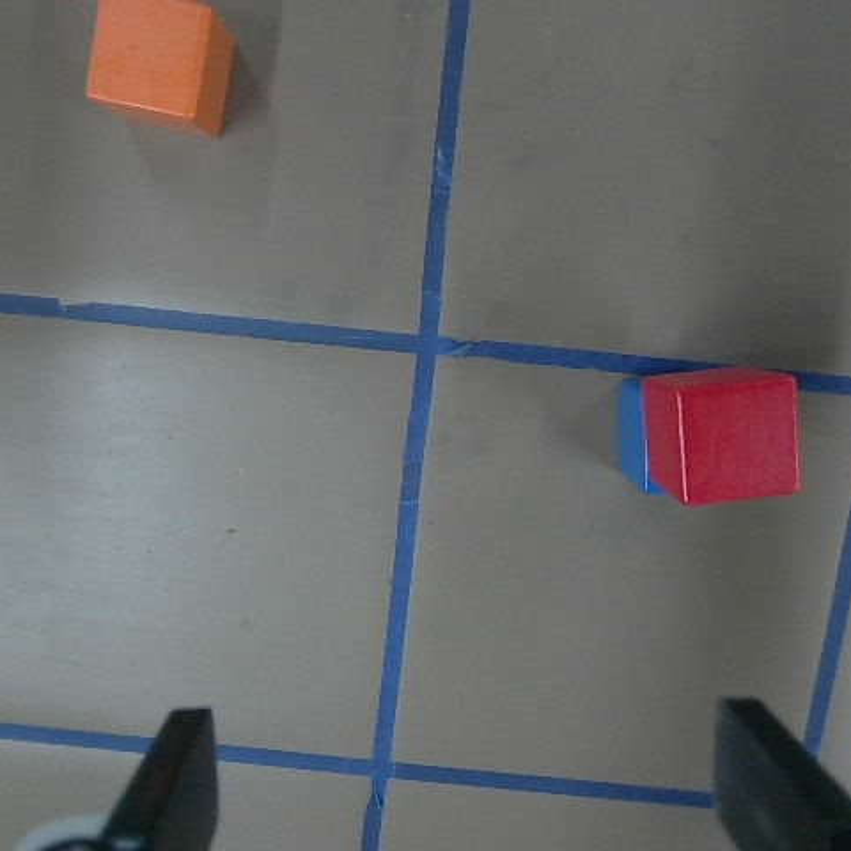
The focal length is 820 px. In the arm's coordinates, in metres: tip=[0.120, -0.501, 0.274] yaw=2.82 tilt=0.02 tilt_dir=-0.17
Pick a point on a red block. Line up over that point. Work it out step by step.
Red block: pixel (720, 429)
Where the gripper would land: (433, 485)
Offset right in the image ≈ 0.115 m
Offset up in the image ≈ 0.037 m
Image right, in the arm's axes = (cos(yaw), sin(yaw)) = (cos(2.82), sin(2.82)) = (-0.949, 0.316)
Image up, in the arm's axes = (-sin(yaw), cos(yaw)) = (-0.316, -0.949)
Move = offset right × image right + offset up × image up = 0.115 × (-0.949, 0.316) + 0.037 × (-0.316, -0.949) = (-0.121, 0.001) m
Target = tip + move = (0.120, -0.501) + (-0.121, 0.001) = (-0.001, -0.500) m
Distance to move = √((-0.121)² + 0.001²) = 0.121 m
Lined up before the move (within 0.02 m)? 0.121 ≥ 0.02, so no
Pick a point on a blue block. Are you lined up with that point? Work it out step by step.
Blue block: pixel (630, 421)
Where the gripper would land: (433, 485)
Offset right in the image ≈ 0.097 m
Offset up in the image ≈ 0.034 m
Image right, in the arm's axes = (cos(yaw), sin(yaw)) = (cos(2.82), sin(2.82)) = (-0.949, 0.316)
Image up, in the arm's axes = (-sin(yaw), cos(yaw)) = (-0.316, -0.949)
Move = offset right × image right + offset up × image up = 0.097 × (-0.949, 0.316) + 0.034 × (-0.316, -0.949) = (-0.103, -0.002) m
Target = tip + move = (0.120, -0.501) + (-0.103, -0.002) = (0.017, -0.503) m
Distance to move = √((-0.103)² + (-0.002)²) = 0.103 m
Lined up (within 0.02 m)? 0.103 ≥ 0.02, so no
